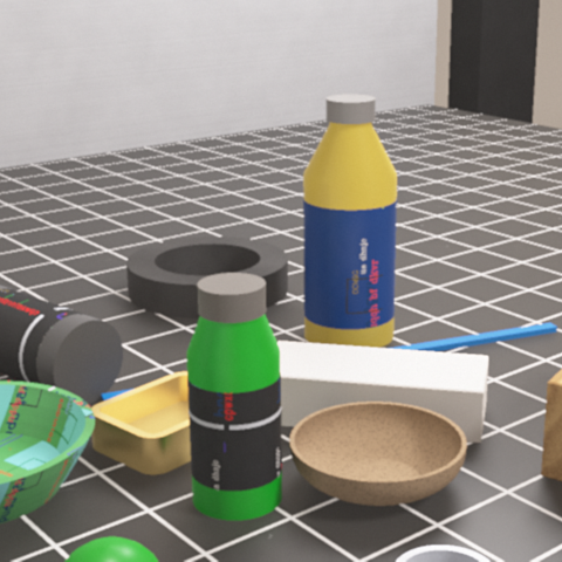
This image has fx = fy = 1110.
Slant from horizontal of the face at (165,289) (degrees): 89
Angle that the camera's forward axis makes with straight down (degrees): 71
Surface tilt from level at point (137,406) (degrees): 90
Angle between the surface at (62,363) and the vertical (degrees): 0
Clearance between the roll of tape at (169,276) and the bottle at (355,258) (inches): 1.8
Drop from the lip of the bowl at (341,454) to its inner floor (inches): 0.8
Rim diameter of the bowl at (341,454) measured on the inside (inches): 3.1
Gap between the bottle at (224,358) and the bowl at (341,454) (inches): 0.2
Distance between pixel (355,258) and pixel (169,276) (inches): 6.0
